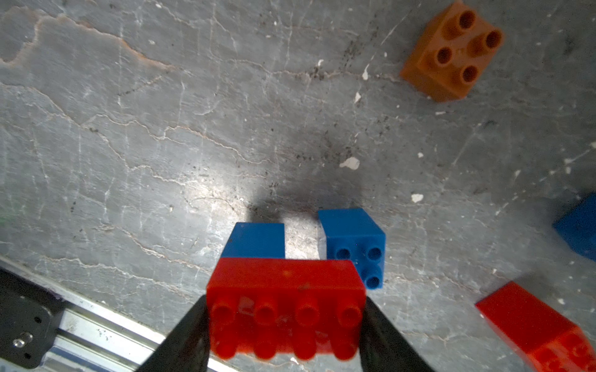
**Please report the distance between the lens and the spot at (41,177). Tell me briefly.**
14.8 cm, roughly.

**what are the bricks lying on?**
they're on a grey surface that looks like worn stone or concrete.

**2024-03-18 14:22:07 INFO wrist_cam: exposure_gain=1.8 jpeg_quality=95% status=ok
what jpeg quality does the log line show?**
the log line shows a jpeg quality of 95%.

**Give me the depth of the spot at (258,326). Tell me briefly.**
Approximately 8.2 cm.

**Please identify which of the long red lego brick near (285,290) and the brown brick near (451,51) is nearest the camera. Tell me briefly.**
Should be the long red lego brick.

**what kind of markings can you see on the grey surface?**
it has thin, pale crack-like lines running across it and a few whitish specks.

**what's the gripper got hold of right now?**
a red toy brick with studs

